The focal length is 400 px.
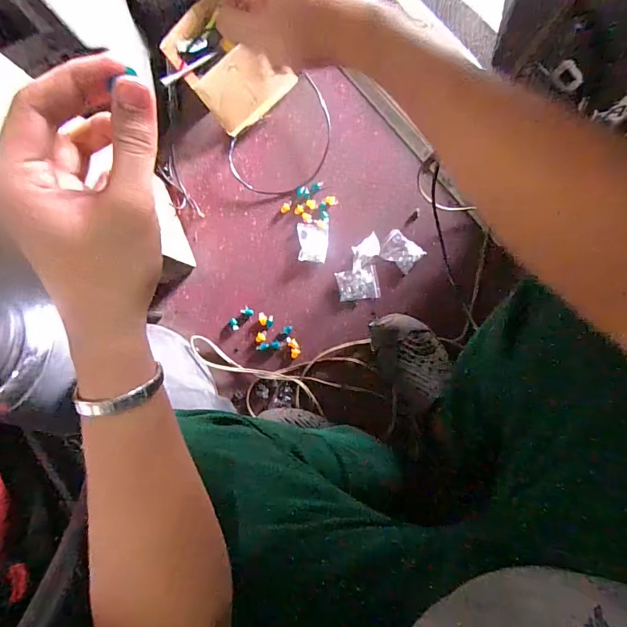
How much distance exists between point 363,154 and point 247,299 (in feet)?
1.142

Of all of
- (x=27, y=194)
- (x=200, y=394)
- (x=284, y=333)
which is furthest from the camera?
(x=284, y=333)

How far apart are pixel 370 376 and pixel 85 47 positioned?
66.7cm

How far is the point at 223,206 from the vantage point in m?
0.788

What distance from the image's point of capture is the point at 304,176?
763mm

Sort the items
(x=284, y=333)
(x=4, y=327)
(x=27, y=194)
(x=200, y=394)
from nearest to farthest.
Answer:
(x=27, y=194) < (x=4, y=327) < (x=200, y=394) < (x=284, y=333)

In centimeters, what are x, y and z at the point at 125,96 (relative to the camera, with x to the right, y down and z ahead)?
(-9.3, -10.8, 19.6)

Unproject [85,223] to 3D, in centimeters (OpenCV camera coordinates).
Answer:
(-11.3, -4.5, 19.7)

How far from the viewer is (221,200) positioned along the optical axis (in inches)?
31.04

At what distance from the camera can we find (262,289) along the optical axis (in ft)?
2.528

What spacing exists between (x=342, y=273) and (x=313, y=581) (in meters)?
0.514

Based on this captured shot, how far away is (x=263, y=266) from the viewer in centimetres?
77.2

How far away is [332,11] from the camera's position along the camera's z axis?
0.846 feet

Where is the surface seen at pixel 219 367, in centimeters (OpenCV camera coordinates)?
(-18.0, 10.3, 76.5)

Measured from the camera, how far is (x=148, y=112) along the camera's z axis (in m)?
0.202

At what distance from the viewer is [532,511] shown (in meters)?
0.279

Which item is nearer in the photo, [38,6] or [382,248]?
[38,6]

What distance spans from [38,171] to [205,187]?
0.629 m

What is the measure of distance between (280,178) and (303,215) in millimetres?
87

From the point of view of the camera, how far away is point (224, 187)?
78.8 cm

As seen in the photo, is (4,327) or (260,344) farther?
(260,344)

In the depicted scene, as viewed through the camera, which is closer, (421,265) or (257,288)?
(421,265)

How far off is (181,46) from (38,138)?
2.377 feet
